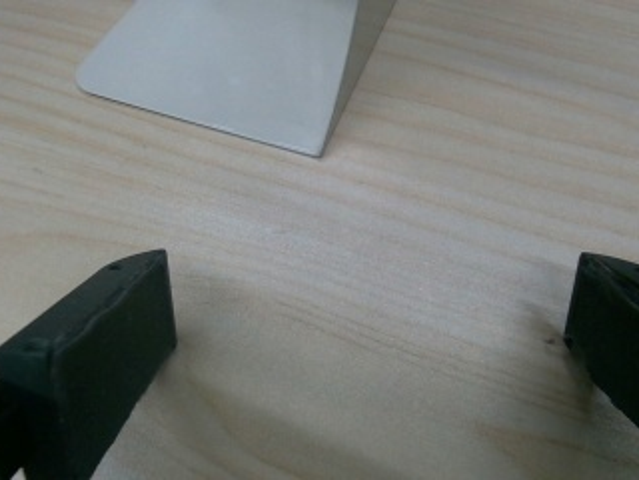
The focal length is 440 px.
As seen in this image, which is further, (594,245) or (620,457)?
(594,245)

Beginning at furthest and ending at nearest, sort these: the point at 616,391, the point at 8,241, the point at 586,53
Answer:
the point at 586,53 → the point at 8,241 → the point at 616,391

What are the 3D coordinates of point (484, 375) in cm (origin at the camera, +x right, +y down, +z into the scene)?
(3.5, 2.9, 9.2)

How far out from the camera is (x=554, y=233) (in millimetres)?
108

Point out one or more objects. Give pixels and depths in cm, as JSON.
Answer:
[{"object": "rack", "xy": [230, 67], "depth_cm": 13.9}]

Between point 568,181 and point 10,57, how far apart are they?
7.05 inches

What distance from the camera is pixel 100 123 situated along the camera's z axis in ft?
0.429

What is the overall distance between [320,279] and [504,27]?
112 millimetres

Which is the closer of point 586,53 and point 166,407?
point 166,407

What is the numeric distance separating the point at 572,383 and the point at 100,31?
0.582ft

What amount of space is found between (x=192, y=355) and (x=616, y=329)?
3.22 inches

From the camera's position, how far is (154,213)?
0.114 metres

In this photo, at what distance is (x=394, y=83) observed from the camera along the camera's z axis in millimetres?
135

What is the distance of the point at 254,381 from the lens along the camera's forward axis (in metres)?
0.093

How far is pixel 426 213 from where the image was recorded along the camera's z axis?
4.39 inches

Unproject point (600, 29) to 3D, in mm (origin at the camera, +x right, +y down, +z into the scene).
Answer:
(96, -72, 145)

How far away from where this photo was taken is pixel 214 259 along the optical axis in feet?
0.353

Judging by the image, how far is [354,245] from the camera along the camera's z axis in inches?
4.25
